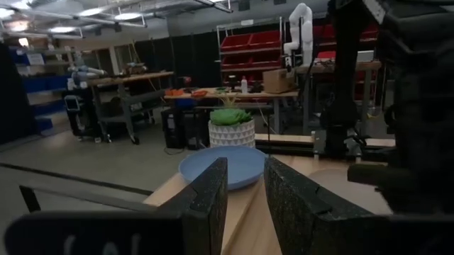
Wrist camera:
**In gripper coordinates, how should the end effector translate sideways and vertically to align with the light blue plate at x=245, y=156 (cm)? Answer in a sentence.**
It's 2.7 centimeters right and 19.1 centimeters down.

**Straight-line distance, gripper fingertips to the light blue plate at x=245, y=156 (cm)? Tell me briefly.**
Around 43.8 centimeters, I'd say.

